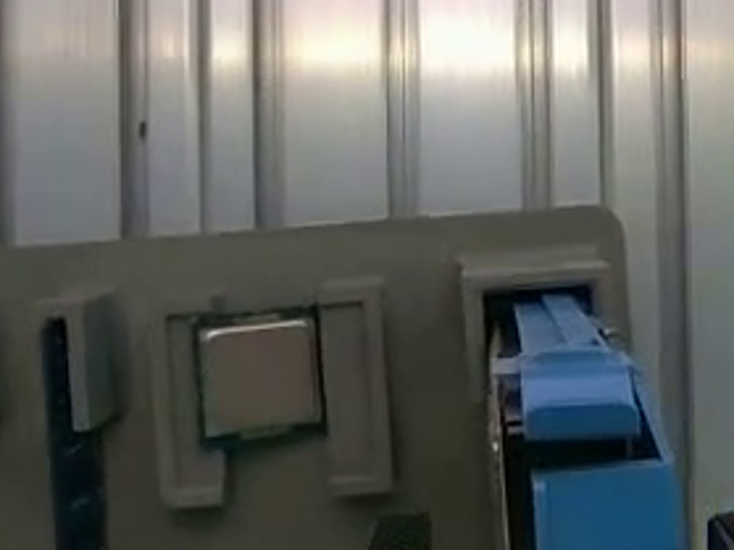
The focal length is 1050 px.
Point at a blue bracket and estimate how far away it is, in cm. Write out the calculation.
Location: (609, 509)
Opposite edges: (533, 480), (668, 459)
Size in the image = sqrt((668 - 533)^2 + (480 - 459)^2) = 137 px
Real size ≈ 2.0 cm
Depth = focal length * real size / size in the image = 1050 * 2.0 / 137 = 15.3 cm
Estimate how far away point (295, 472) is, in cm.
29.9
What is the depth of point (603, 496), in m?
0.150
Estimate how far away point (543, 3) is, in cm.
31.9
